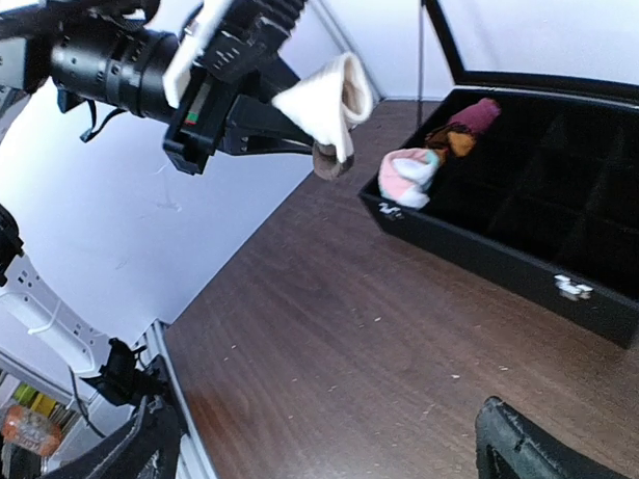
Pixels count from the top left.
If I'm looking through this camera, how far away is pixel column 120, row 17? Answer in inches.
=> 6.4 inches.
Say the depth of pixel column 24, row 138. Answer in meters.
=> 0.451 meters.
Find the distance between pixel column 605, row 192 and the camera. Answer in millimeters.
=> 268 millimeters.
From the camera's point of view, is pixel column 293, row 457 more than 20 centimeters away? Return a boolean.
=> True
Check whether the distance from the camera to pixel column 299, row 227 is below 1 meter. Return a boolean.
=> True
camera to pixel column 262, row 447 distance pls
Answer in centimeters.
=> 36.7 centimeters.
